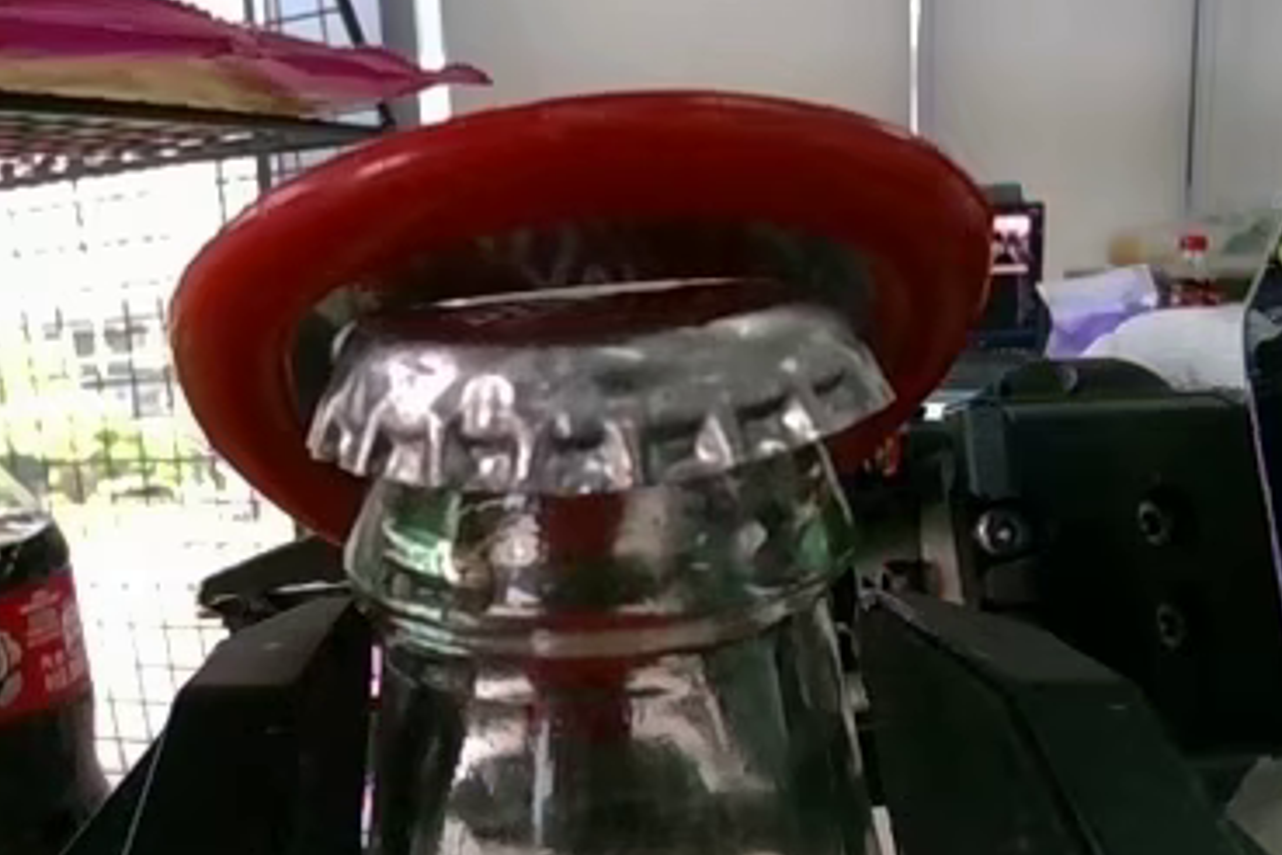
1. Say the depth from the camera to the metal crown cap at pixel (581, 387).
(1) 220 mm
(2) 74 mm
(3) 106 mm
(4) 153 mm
(2)
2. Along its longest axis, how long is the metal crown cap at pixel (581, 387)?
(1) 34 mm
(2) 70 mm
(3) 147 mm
(1)
